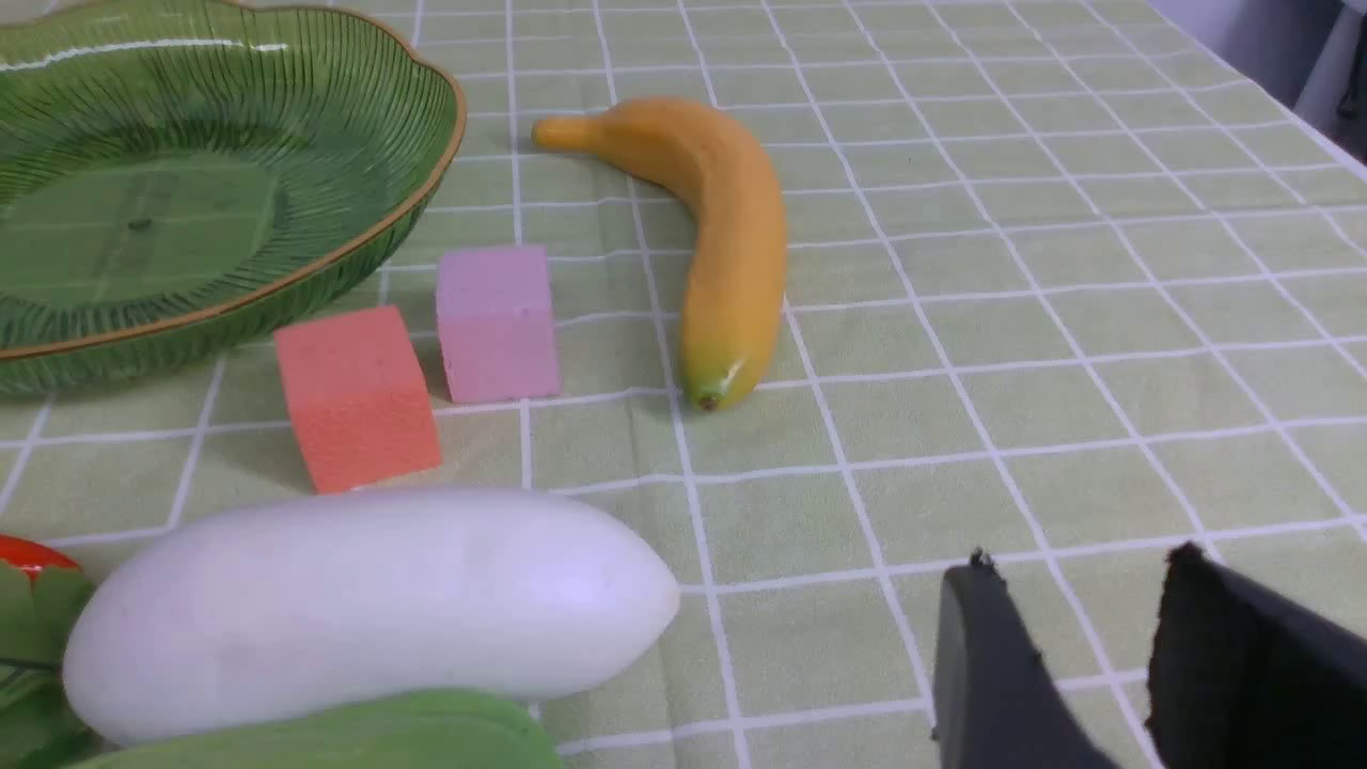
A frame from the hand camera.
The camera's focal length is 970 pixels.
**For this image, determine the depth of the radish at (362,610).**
8 in

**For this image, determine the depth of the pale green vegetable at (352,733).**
8 in

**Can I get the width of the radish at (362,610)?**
2 in

